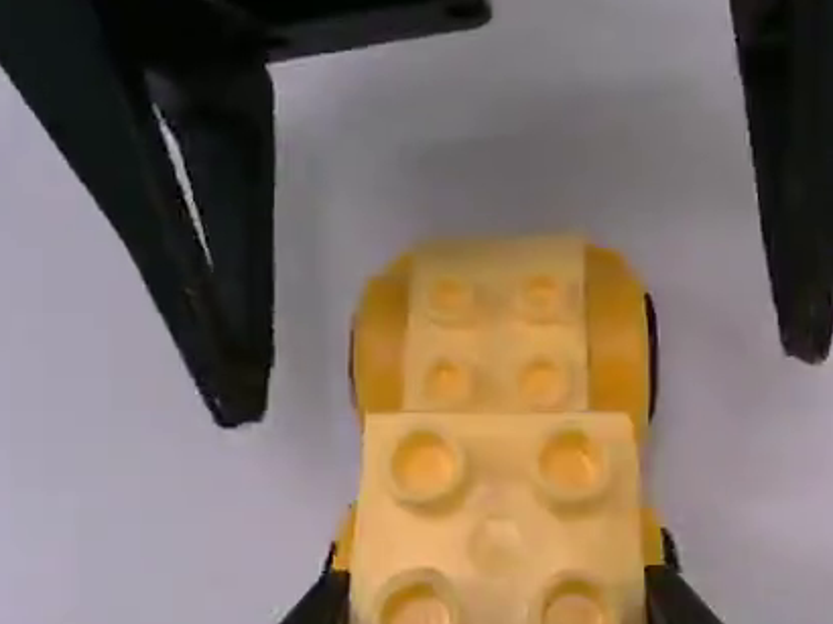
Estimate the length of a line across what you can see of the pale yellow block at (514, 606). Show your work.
True span ≈ 3.0 cm
Opposite edges: (352, 606), (643, 606)
Span in the image = 643 - 352 = 291 px
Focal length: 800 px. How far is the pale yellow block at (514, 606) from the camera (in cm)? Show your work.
Depth = focal length · true span / span in the image = 800 · 3.0 / 291 = 8.2 cm
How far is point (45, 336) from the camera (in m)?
0.194
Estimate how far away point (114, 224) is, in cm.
12.2
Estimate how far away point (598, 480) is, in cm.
8.8
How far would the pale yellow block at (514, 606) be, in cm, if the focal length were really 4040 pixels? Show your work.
Depth = focal length · true span / span in the image = 4040 · 3.0 / 291 = 41.6 cm
